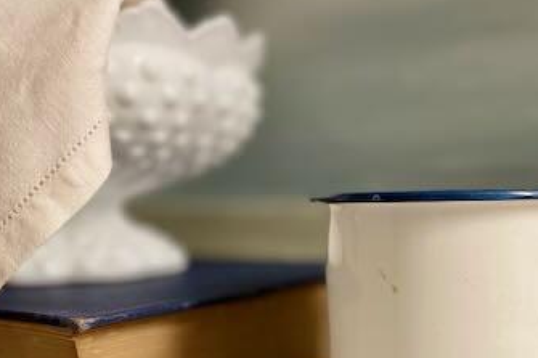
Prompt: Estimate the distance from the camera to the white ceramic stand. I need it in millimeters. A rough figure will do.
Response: 397 millimeters.

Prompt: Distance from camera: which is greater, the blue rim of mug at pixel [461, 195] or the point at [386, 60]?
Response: The point at [386, 60].

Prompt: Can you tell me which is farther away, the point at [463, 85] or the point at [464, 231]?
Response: The point at [463, 85].

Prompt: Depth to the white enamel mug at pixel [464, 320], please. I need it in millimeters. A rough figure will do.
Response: 302 millimeters.

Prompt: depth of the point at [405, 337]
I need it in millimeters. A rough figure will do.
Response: 307 millimeters.

